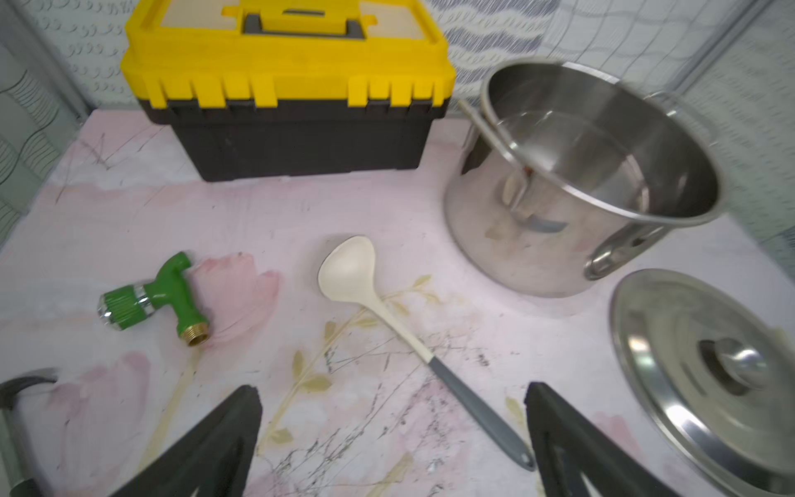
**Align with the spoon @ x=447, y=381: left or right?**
Aligning the TCP with the spoon @ x=447, y=381 requires a shift to the right.

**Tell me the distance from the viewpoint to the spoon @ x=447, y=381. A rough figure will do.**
Looking through the camera, the spoon @ x=447, y=381 is about 0.30 meters away.

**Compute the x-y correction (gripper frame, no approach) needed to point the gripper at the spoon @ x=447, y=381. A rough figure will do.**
To line the gripper up with the spoon @ x=447, y=381 in its own frame, it should move 0.06 meters to the right and 0.17 meters down.

